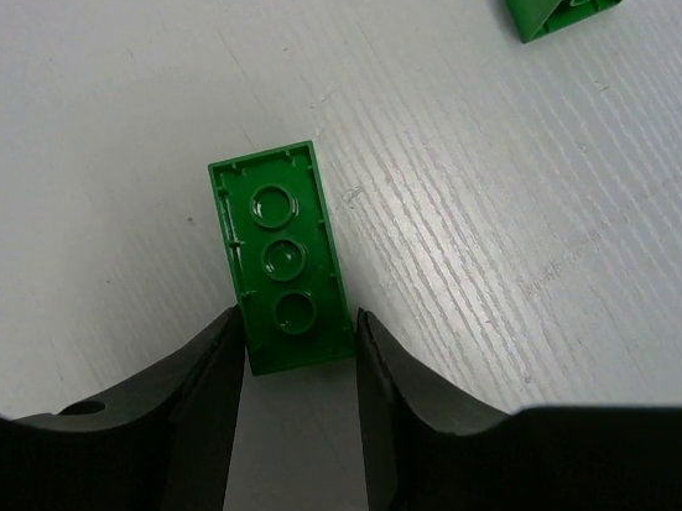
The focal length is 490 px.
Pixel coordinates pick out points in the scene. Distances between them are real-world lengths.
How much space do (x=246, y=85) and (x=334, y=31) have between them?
3.3 centimetres

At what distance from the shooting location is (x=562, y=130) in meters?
0.15

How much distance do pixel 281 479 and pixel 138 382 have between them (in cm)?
8.1

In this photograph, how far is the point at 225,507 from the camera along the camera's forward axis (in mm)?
151

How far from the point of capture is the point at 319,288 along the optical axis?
136mm

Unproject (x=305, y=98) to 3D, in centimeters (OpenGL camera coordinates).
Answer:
(-1.1, 5.0, -15.4)

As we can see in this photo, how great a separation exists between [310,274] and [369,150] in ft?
0.15

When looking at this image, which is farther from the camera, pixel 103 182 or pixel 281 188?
pixel 103 182

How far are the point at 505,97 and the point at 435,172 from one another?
0.105 feet

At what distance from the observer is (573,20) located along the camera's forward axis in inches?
5.95

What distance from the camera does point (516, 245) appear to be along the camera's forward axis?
0.15m

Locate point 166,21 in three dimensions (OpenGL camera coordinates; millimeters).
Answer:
(-56, 76, -155)

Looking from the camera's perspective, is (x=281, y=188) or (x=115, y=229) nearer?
(x=281, y=188)

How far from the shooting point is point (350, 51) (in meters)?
0.15

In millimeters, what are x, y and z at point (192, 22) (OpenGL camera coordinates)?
(-48, 75, -155)

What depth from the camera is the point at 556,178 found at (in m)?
0.15

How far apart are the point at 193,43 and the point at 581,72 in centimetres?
12.2

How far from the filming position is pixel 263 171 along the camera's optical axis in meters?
0.14

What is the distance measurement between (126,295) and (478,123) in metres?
0.12

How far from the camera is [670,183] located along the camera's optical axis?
152 mm
